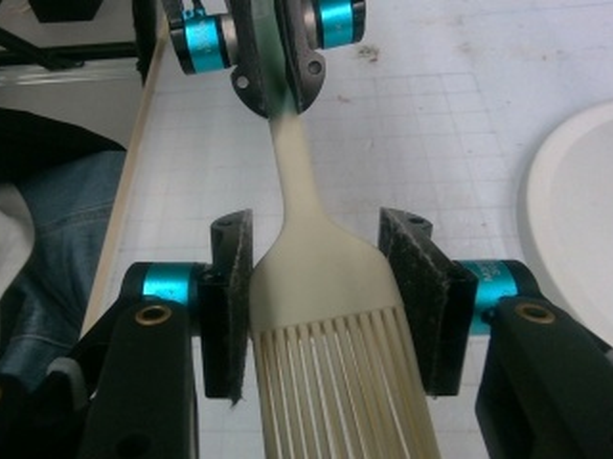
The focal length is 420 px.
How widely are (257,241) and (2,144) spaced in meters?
0.243

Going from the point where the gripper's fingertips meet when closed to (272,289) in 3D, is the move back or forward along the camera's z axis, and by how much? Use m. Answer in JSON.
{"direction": "back", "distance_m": 0.027}

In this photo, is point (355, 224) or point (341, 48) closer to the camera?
point (355, 224)

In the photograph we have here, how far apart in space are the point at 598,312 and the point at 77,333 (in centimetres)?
33.7

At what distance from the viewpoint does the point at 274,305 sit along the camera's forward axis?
0.274 ft

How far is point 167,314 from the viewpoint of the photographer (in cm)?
6.6

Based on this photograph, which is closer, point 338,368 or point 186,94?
point 338,368

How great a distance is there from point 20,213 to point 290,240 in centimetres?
33.3

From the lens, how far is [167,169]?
0.273 meters

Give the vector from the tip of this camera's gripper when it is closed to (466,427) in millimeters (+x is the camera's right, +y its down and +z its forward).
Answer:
(70, 81, 75)

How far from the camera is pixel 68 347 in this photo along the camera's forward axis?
0.986ft

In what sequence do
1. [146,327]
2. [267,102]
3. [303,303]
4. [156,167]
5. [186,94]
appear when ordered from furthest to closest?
[186,94] → [156,167] → [267,102] → [303,303] → [146,327]

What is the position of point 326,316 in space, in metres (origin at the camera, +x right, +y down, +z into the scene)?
(0.004, 0.017, 0.081)

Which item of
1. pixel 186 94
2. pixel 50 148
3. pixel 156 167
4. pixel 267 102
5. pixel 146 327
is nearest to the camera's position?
pixel 146 327

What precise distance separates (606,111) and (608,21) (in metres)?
0.118

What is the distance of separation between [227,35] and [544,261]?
0.617ft

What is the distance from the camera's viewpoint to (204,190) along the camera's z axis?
0.862 ft

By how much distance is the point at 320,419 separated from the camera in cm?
7.0

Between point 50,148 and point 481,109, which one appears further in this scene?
point 50,148

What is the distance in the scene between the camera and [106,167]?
1.195 ft

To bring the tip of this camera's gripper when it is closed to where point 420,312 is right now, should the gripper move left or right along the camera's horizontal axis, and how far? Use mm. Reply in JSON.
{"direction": "right", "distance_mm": 22}

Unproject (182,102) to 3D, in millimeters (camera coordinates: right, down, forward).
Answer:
(-94, -96, 308)

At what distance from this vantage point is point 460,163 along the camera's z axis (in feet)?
0.872

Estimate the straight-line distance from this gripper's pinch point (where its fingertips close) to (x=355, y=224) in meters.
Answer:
0.135

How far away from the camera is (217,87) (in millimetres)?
316

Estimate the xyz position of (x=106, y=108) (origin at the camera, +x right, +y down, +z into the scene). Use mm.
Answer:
(-626, -381, 1252)
